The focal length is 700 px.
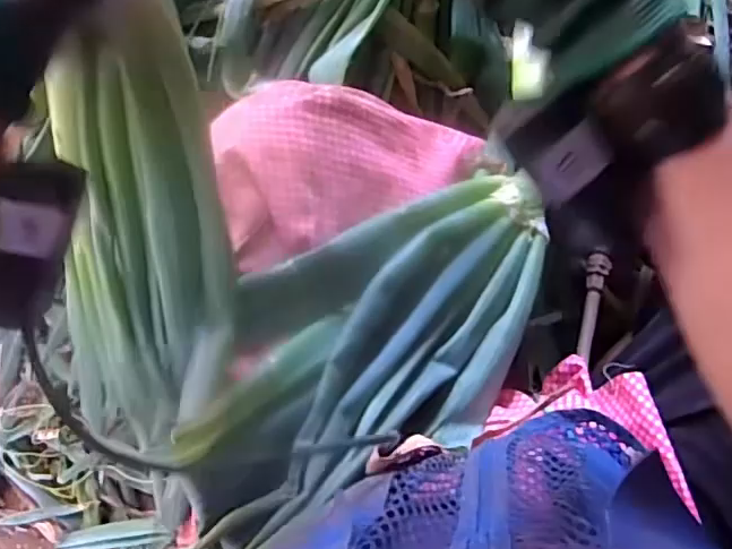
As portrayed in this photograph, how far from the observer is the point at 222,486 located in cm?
38.9

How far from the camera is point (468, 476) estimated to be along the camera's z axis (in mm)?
363

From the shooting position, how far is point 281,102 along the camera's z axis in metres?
0.467

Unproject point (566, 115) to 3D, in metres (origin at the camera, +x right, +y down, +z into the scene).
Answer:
(0.073, -0.060, 0.244)

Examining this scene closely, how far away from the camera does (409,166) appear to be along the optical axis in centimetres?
51.5

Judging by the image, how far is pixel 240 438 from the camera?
396 mm

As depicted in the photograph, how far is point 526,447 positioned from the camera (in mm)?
391

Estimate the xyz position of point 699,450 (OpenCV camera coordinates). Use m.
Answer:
(0.235, 0.113, 0.436)

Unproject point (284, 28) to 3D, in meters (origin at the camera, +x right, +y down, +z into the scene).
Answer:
(-0.073, -0.237, 0.634)

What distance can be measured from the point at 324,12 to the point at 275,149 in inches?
9.70

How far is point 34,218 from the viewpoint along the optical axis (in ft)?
0.818

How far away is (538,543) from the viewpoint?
254mm

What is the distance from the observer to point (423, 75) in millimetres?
680
